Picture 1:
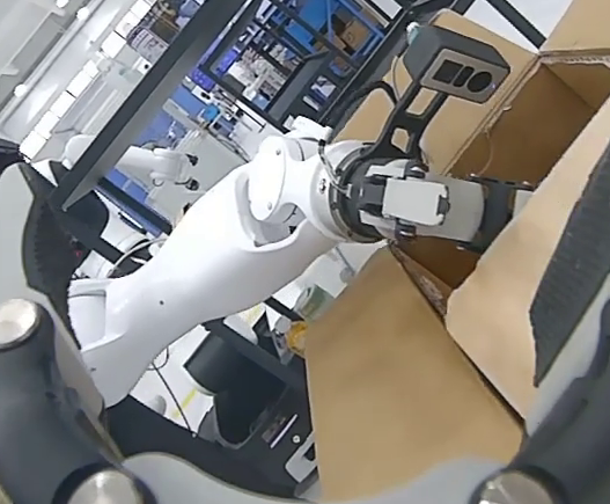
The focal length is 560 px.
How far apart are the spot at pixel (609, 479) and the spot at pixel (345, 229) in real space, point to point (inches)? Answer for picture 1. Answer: 14.5
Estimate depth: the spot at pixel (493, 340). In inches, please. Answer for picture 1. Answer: 12.5
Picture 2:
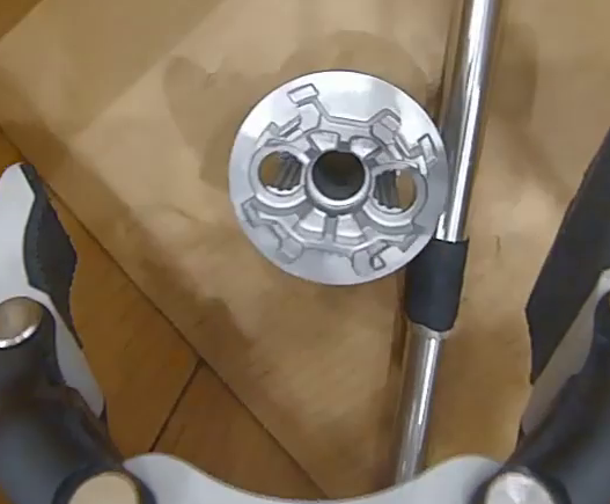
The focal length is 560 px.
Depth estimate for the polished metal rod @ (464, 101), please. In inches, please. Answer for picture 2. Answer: 6.9
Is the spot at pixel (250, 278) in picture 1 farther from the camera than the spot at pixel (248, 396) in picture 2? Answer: yes
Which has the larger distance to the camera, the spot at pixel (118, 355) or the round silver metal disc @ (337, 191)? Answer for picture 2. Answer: spot at pixel (118, 355)
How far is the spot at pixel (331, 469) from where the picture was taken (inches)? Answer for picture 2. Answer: 9.9
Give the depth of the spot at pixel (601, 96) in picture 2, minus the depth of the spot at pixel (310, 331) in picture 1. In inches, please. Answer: -14.0
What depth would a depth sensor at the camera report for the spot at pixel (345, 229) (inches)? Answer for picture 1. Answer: 16.9
